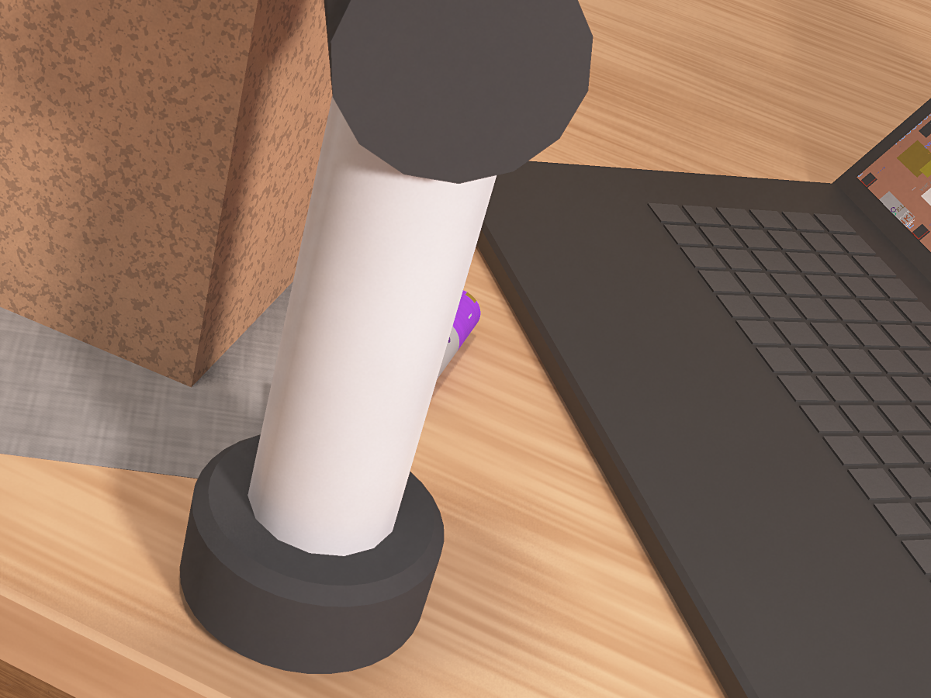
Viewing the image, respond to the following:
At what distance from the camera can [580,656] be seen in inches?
16.96

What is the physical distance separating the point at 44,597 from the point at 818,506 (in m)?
0.267

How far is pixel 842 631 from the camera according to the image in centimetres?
45.2

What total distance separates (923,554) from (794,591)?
2.47 inches

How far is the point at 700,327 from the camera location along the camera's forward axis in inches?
23.08

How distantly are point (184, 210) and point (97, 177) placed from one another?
32mm

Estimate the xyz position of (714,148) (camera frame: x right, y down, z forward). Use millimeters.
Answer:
(136, -110, 772)

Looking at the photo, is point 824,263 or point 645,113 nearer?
point 824,263

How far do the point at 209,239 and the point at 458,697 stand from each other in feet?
0.547

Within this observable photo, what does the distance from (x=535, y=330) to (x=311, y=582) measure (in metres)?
0.206

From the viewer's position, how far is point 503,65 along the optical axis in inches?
11.75

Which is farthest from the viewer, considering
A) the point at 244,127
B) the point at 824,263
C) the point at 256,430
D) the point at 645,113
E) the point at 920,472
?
the point at 645,113

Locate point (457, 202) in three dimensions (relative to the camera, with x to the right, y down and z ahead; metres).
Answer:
(-0.002, -0.034, 0.330)

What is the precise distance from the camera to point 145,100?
44.0 centimetres

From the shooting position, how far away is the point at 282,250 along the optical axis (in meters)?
0.531

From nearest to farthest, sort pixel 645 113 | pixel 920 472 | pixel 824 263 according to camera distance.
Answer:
pixel 920 472 → pixel 824 263 → pixel 645 113

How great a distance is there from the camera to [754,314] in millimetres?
604

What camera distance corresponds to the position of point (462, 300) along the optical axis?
546mm

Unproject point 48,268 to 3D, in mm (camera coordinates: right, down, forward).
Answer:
(-144, -28, 485)

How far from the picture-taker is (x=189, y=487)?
44.9 cm

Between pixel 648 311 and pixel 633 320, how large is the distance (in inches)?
0.50

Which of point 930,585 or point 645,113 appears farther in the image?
point 645,113
